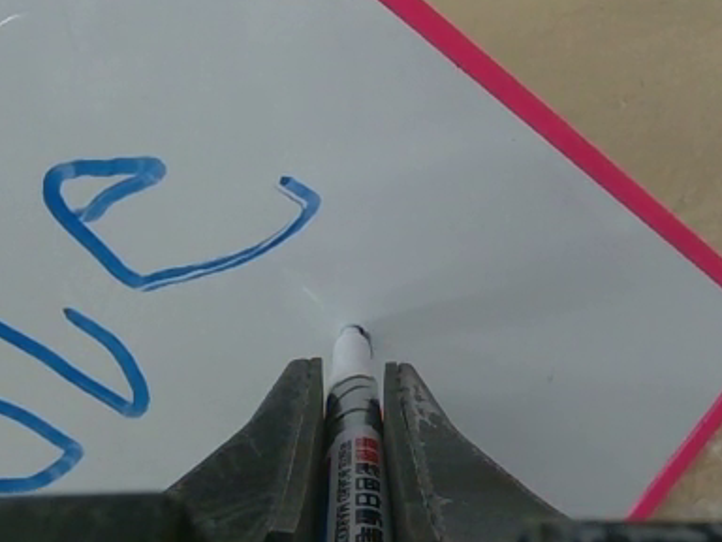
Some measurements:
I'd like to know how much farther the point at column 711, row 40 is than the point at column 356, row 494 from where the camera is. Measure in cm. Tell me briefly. Roughly 15.8 centimeters farther from the camera.
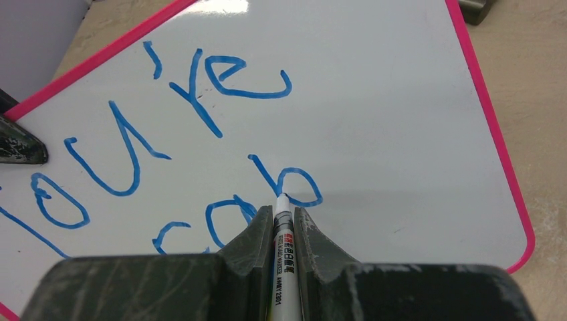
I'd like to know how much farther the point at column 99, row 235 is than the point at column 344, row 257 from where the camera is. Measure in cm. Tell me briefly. Roughly 9.1 centimeters farther from the camera.
